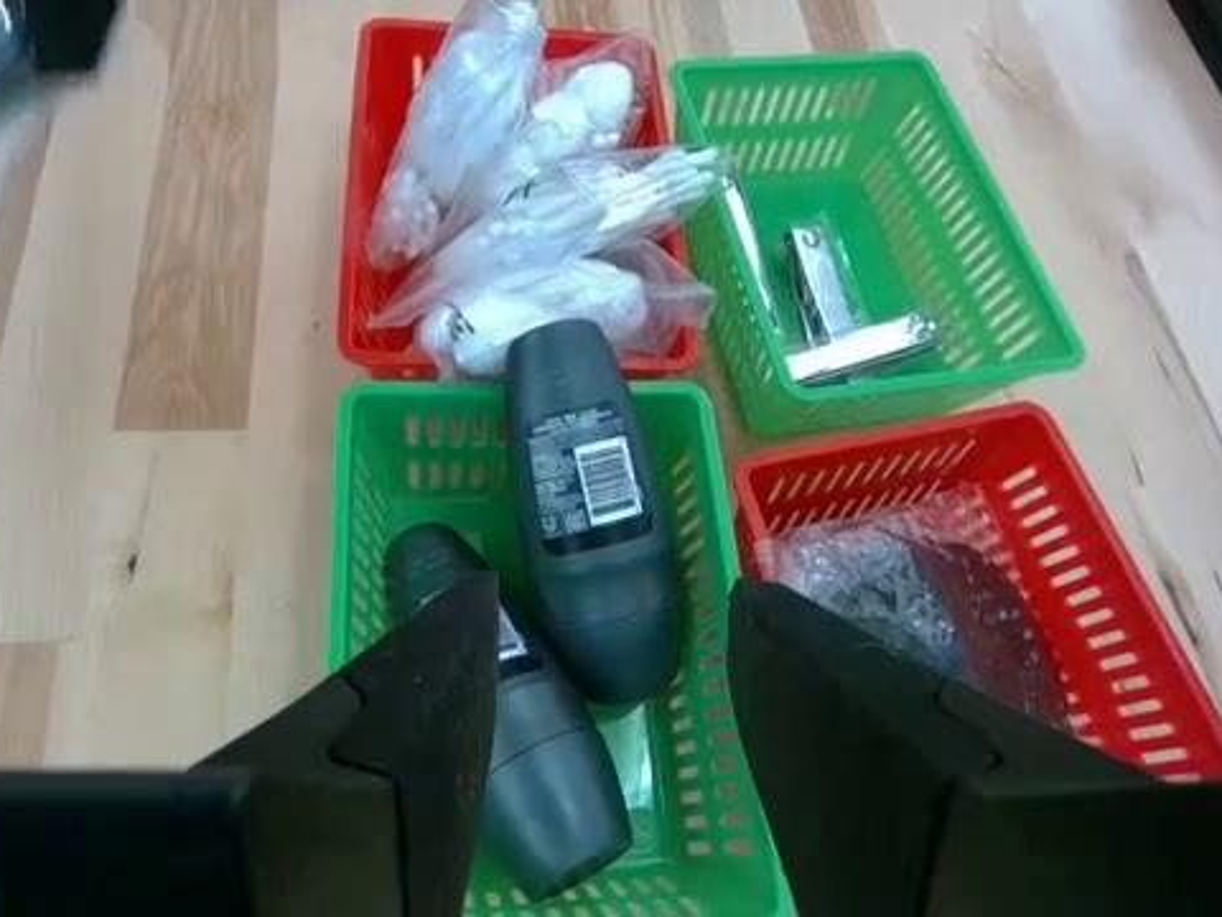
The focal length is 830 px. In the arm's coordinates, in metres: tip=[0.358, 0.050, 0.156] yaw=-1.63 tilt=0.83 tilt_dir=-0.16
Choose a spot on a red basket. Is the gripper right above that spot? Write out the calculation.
Red basket: pixel (400, 42)
Spot straight below the gripper: (523, 745)
Error right in the picture ~ -0.051 m
Error up in the picture ~ 0.255 m
Picture right, in the arm's axes = (cos(yaw), sin(yaw)) = (cos(-1.63), sin(-1.63)) = (-0.059, -0.998)
Picture up, in the arm's axes = (-sin(yaw), cos(yaw)) = (0.998, -0.059)
Move = error right * picture right + error up * picture up = -0.051 * (-0.059, -0.998) + 0.255 * (0.998, -0.059) = (0.257, 0.036) m
Target = tip + move = (0.358, 0.050) + (0.257, 0.036) = (0.615, 0.086) m
Length of the move = sqrt(0.257**2 + 0.036**2) = 0.260 m
Lined up (within 0.02 m)? 0.260 >= 0.02, so no
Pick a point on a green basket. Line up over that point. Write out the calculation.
Green basket: pixel (843, 136)
Spot straight below the gripper: (523, 745)
Error right in the picture ~ 0.141 m
Error up in the picture ~ 0.261 m
Picture right, in the arm's axes = (cos(yaw), sin(yaw)) = (cos(-1.63), sin(-1.63)) = (-0.059, -0.998)
Picture up, in the arm's axes = (-sin(yaw), cos(yaw)) = (0.998, -0.059)
Move = error right * picture right + error up * picture up = 0.141 * (-0.059, -0.998) + 0.261 * (0.998, -0.059) = (0.252, -0.156) m
Target = tip + move = (0.358, 0.050) + (0.252, -0.156) = (0.610, -0.106) m
Length of the move = sqrt(0.252**2 + (-0.156)**2) = 0.296 m
Lined up to begin with (within 0.02 m)? 0.296 >= 0.02, so no
